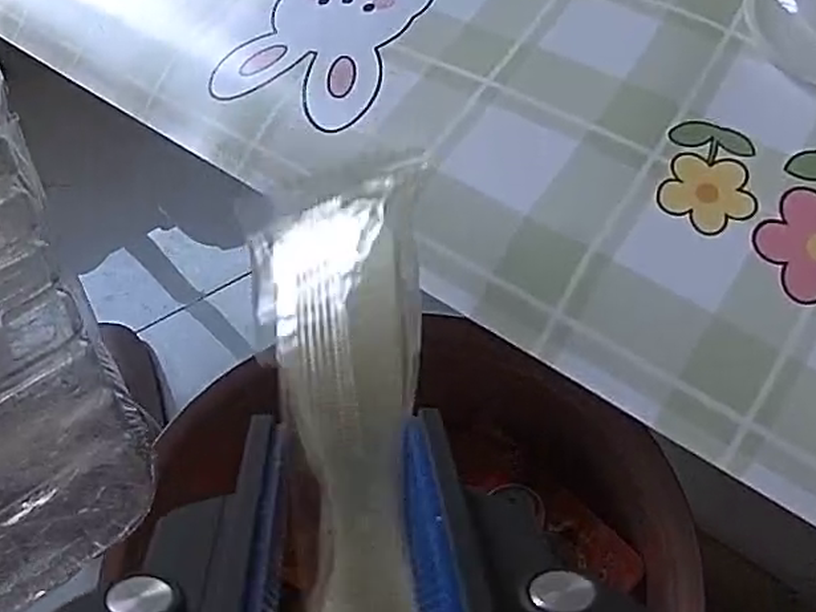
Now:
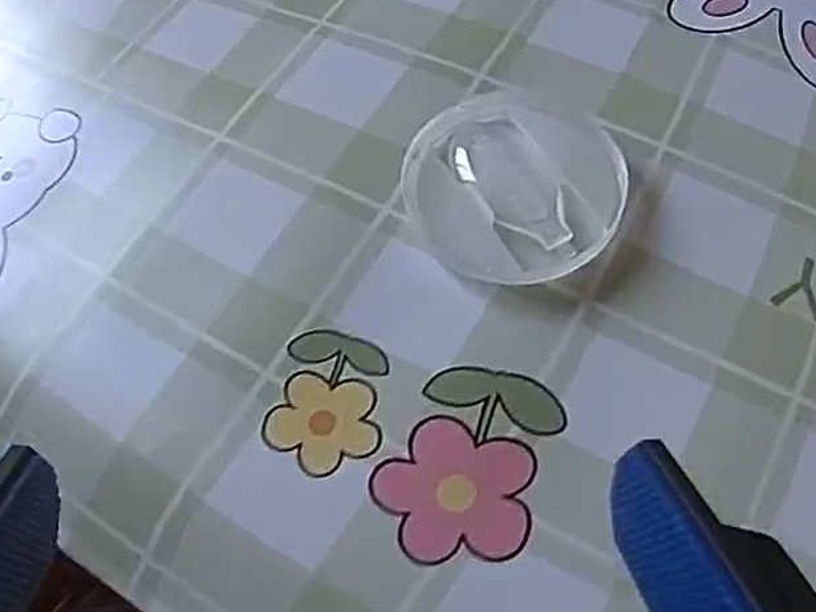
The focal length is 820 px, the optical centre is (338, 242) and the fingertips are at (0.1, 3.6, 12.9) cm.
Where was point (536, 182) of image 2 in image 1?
out of view
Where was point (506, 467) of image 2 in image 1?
out of view
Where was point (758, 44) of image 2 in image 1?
out of view
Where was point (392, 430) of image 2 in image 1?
[764, 198]
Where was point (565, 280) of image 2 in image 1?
out of view
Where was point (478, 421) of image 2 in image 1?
out of view
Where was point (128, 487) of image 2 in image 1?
[535, 254]
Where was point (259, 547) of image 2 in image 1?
[665, 294]
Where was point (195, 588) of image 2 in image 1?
[605, 337]
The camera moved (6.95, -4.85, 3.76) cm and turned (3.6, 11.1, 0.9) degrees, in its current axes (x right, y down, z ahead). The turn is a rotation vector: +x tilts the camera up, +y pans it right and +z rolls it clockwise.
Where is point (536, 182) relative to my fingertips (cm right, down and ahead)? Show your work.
In image 1: out of view, so can't triangulate
Estimated depth ≈ 23.7 cm
Right of the camera ≈ 5.9 cm
Down from the camera ≈ -1.8 cm
From the fingertips = (right, down, depth) - fingertips = (5.9, -1.8, 23.7) - (0.1, 3.6, 12.9) = (5.8, -5.4, 10.8) cm
Between the fingers? no
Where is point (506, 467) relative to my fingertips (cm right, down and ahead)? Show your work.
In image 1: out of view, so can't triangulate
Estimated depth ≈ 19.7 cm
Right of the camera ≈ 4.2 cm
Down from the camera ≈ 5.7 cm
From the fingertips = (right, down, depth) - fingertips = (4.2, 5.7, 19.7) - (0.1, 3.6, 12.9) = (4.1, 2.1, 6.8) cm
Between the fingers? no
